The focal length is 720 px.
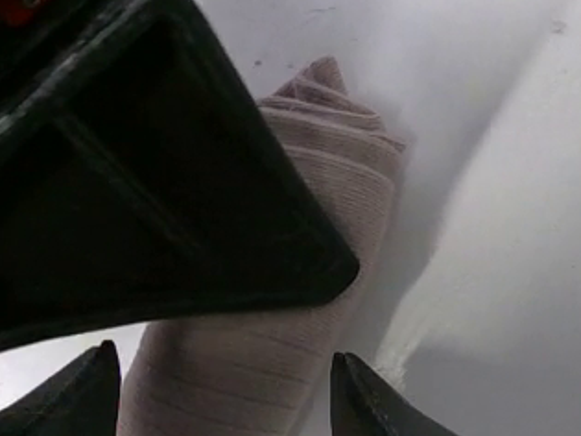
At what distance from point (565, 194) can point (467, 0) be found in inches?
2.13

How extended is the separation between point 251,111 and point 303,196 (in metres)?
0.025

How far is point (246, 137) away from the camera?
123 mm

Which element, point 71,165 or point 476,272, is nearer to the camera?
point 71,165

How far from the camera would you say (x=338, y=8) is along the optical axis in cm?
19.8

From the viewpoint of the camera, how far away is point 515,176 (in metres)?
0.171

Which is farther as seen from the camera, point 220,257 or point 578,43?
point 578,43

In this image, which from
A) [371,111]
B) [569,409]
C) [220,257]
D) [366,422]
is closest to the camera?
[366,422]

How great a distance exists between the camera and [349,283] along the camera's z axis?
0.154 m

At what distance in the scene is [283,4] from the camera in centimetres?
20.5

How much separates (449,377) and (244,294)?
0.191 feet

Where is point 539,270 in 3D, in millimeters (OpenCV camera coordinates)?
(56, 12, 165)

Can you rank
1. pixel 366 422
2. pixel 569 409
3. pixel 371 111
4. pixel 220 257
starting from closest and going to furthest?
pixel 366 422
pixel 220 257
pixel 569 409
pixel 371 111

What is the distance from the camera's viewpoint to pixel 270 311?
14.8 centimetres

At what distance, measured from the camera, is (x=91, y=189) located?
0.114 metres

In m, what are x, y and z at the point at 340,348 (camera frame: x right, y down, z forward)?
(0.012, 0.033, 0.180)

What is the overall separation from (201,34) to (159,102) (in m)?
0.014

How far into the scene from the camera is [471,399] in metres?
0.166

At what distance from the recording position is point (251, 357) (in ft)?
0.490

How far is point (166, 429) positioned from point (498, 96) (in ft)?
0.356

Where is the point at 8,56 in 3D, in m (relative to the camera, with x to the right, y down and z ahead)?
(-0.039, -0.022, 0.099)

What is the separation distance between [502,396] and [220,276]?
73mm
